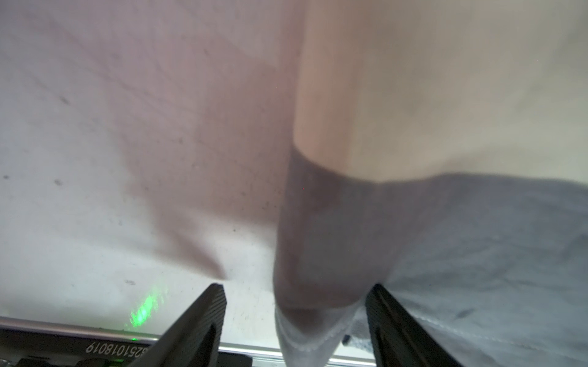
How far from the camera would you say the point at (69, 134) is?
5.7 cm

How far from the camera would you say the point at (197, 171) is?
6.3 cm

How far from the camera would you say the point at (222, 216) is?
7.5 cm

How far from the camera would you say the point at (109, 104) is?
5.2 cm

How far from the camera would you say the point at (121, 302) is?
11.9 cm

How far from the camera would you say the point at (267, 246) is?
8.4 cm

